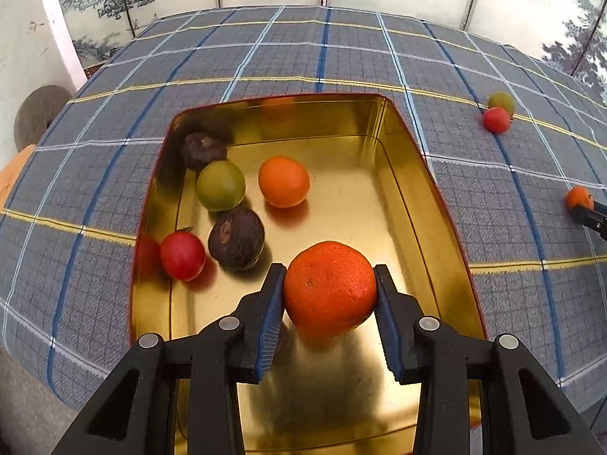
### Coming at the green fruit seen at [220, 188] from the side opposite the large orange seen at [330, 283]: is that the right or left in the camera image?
left

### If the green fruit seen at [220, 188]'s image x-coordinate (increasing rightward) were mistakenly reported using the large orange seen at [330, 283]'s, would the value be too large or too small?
too large

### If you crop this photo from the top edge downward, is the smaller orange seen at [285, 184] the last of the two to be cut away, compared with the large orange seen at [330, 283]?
no

